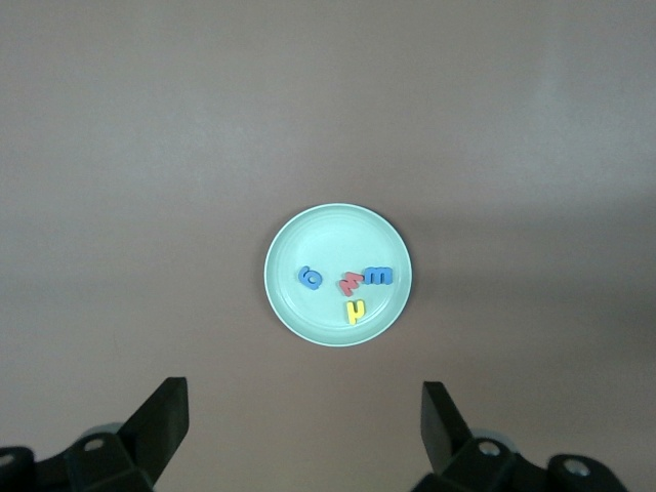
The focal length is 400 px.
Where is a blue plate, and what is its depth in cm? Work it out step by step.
Location: (331, 241)
Opposite edges: (264, 275), (411, 275)
Size in pixels = 411 - 264 = 147 px
Actual size ≈ 19.9 cm
Depth = focal length * actual size / size in pixels = 400 * 19.9 / 147 = 54.1 cm
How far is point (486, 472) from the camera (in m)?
0.095
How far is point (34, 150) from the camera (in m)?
0.537
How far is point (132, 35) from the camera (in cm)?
51.2
